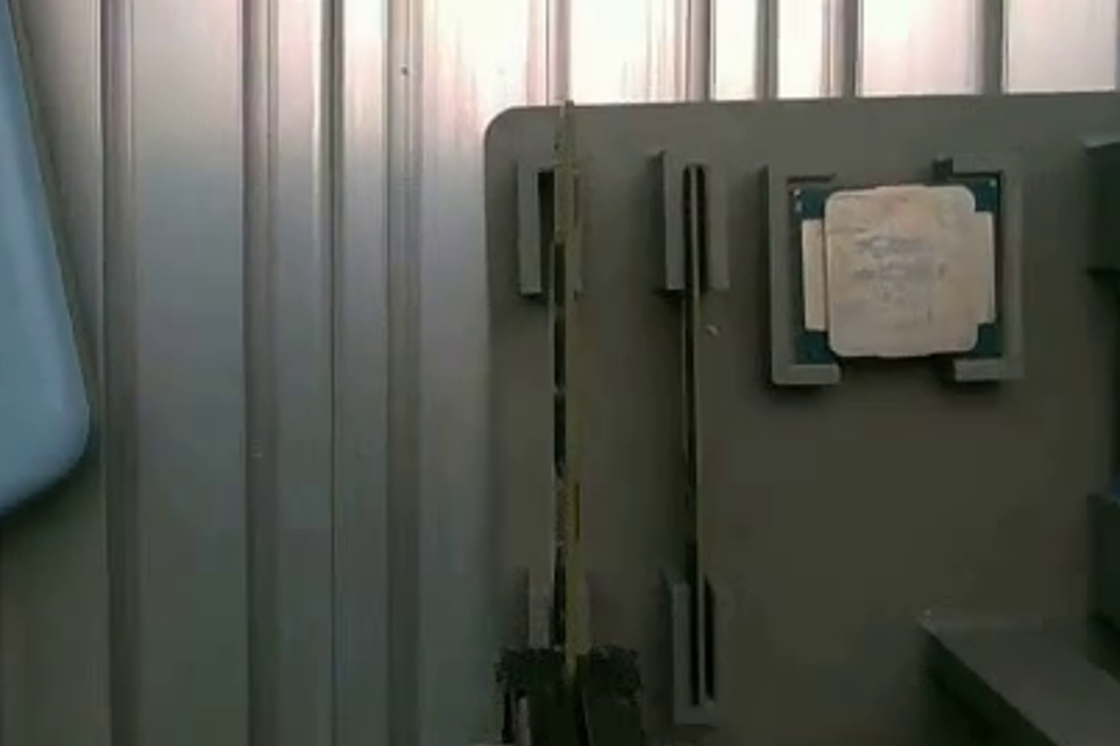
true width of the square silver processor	4.8 cm
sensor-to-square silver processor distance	27.9 cm
